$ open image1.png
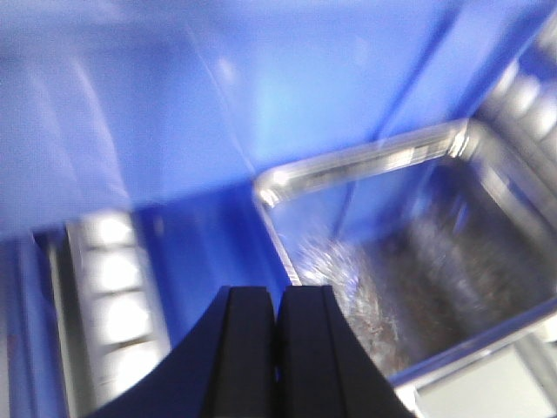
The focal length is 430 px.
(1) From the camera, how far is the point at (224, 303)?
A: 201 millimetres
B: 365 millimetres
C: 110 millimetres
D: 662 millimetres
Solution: C
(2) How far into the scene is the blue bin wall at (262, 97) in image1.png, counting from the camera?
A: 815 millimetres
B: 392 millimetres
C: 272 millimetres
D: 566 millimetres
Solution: C
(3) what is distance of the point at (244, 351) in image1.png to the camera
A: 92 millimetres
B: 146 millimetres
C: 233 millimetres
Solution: A
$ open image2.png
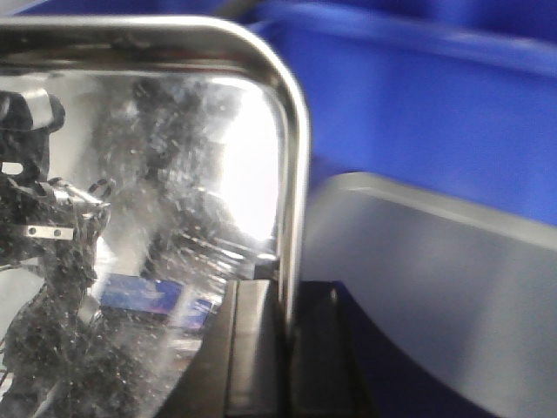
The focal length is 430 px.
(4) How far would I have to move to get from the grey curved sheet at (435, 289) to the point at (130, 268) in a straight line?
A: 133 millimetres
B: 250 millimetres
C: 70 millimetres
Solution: B
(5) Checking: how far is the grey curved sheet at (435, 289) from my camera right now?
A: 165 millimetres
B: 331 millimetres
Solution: B
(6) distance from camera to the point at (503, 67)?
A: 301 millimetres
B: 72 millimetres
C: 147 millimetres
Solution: A
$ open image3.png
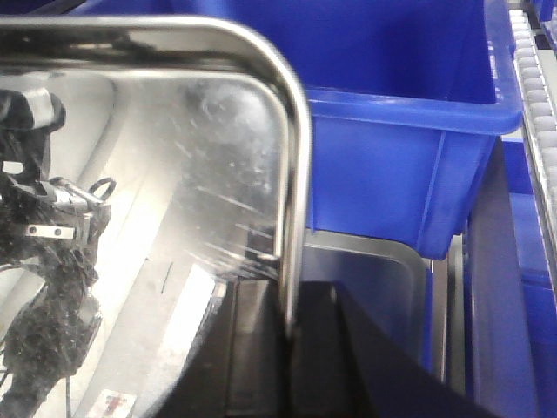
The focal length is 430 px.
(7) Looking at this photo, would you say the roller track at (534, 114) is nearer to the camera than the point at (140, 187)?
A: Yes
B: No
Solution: B
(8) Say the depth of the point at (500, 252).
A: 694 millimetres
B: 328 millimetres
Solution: B
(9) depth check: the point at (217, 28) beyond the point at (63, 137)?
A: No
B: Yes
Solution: A
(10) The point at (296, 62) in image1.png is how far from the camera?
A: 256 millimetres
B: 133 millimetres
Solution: A
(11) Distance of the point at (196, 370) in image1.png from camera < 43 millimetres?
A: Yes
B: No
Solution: B
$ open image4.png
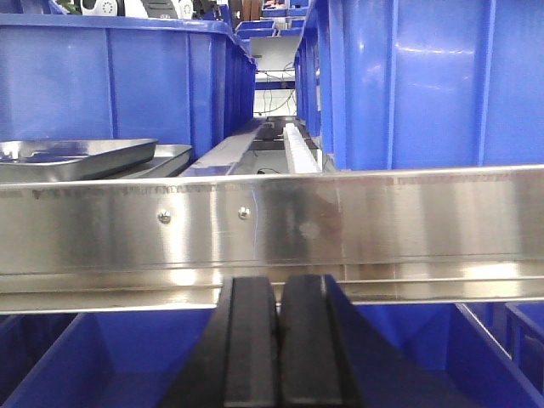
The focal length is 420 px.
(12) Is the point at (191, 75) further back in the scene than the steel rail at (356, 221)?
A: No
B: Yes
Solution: B
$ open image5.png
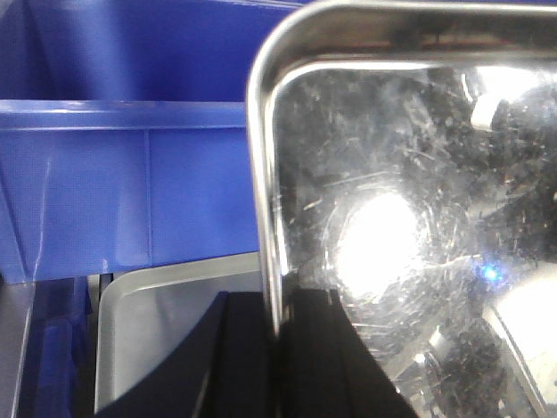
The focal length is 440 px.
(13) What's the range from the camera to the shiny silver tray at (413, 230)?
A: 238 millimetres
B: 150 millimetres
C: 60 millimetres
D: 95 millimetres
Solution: B
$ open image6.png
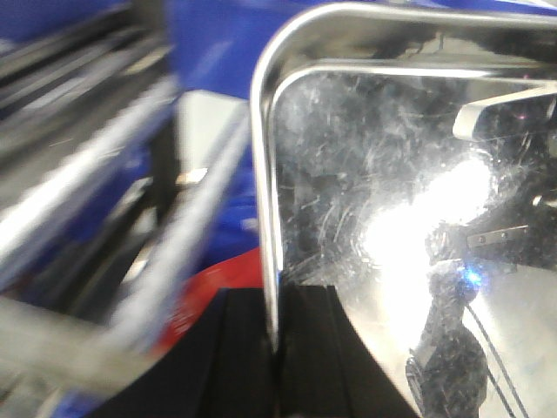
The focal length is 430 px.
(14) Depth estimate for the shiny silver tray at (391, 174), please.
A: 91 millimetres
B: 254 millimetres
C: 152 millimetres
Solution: C
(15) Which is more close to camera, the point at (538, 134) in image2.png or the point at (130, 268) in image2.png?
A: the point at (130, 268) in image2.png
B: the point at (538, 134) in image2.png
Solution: A
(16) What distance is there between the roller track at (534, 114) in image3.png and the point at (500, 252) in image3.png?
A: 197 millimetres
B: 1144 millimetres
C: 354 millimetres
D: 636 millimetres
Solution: C
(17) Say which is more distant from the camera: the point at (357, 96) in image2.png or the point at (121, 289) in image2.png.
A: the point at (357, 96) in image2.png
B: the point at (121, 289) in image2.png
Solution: A
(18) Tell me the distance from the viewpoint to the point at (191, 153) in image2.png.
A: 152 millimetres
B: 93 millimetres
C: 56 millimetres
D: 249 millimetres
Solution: A
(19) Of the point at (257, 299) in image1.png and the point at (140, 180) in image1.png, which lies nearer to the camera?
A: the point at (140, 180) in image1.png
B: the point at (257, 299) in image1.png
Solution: B
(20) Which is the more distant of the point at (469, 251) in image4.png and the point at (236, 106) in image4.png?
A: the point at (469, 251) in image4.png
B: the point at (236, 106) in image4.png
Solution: B
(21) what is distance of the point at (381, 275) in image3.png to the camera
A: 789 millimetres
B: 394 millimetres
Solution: B
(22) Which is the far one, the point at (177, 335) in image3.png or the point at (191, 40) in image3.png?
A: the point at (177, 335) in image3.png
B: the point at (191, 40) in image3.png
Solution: A
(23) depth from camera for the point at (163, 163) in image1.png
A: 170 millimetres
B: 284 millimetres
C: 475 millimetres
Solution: B
